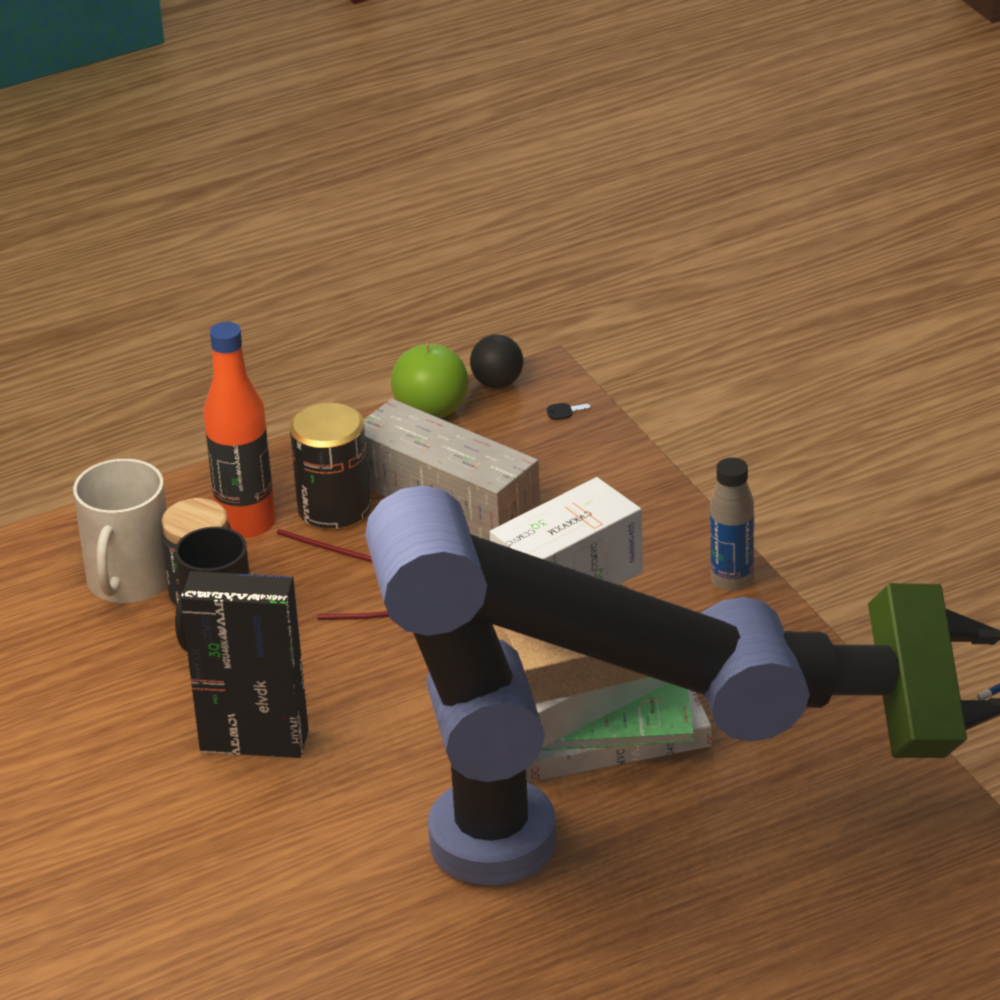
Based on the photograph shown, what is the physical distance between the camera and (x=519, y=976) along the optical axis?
2.94 meters

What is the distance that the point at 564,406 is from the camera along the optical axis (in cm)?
360.5

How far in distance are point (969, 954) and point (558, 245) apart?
2.33 metres

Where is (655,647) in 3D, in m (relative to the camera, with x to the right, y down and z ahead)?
(0.132, 0.125, 2.925)

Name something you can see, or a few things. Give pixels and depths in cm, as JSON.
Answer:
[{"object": "can", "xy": [330, 466], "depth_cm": 340.3}, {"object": "bottle", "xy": [732, 527], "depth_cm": 330.3}]

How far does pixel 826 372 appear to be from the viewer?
15.843 feet

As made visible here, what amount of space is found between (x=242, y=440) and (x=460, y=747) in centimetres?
56.3

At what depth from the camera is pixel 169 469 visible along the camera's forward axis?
4.71 metres

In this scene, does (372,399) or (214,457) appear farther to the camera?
(372,399)

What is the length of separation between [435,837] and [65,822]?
348 millimetres

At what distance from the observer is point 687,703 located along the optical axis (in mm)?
3165

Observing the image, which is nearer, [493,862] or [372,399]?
[493,862]

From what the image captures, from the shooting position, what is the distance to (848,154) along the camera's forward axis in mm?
5293

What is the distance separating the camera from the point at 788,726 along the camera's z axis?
298.1 cm

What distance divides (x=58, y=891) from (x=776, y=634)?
2.213 ft

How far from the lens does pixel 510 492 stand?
340.1 centimetres

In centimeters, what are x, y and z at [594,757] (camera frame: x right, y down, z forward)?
(8.6, 23.5, 314.2)

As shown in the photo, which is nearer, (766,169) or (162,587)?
(162,587)
